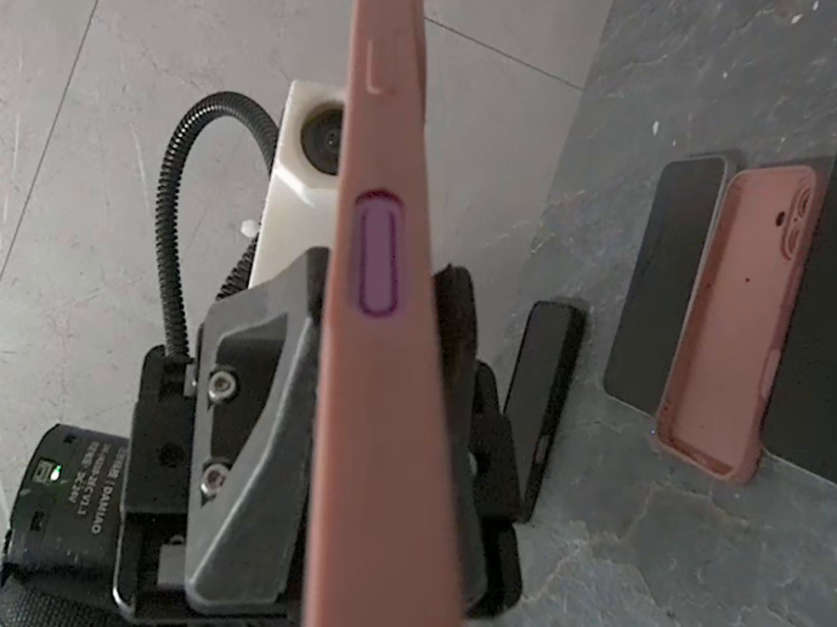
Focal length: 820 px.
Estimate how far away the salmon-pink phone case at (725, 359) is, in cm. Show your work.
Physical size ≈ 15.3 cm
Edge pixels: (701, 468), (768, 168)
Apparent size = sqrt((768 - 701)^2 + (468 - 168)^2) = 307 px
Distance from the camera = focal length * physical size / apparent size = 820 * 15.3 / 307 = 40.9 cm
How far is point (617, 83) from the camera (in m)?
0.667
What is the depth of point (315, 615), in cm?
6.4
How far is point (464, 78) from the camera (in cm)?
79.5
